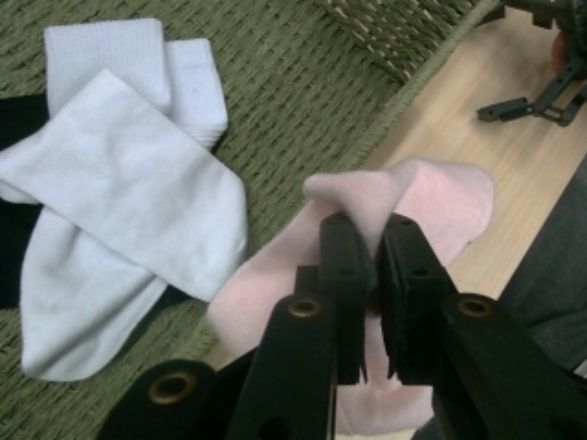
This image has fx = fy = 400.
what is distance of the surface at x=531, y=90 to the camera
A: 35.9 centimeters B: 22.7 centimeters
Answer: A: 35.9 centimeters
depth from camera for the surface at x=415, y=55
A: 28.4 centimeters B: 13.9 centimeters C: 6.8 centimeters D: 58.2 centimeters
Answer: A: 28.4 centimeters
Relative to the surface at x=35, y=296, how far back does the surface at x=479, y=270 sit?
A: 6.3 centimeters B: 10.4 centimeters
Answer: B: 10.4 centimeters
